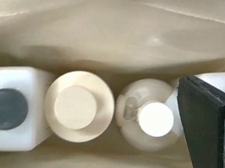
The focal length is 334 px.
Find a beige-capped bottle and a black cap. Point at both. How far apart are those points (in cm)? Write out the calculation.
Beige-capped bottle: pixel (79, 106), depth ≈ 30.1 cm
Black cap: pixel (11, 108), depth ≈ 28.0 cm
Gap in the image plane ≈ 5.6 cm
Depth gap = 30.1 - 28.0 = 2.1 cm
Straight-line distance = sqrt(gap in the image plane^2 + depth gap^2) = sqrt(5.6^2 + 2.1^2) = 6.0 cm
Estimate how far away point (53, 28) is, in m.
0.294
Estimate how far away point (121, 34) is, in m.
0.291
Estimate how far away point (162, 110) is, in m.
0.286
